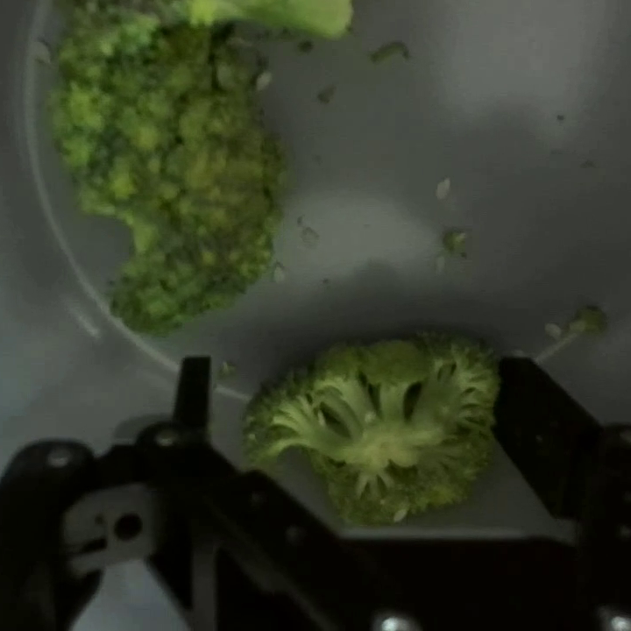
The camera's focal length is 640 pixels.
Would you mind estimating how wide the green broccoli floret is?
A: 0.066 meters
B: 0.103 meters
A
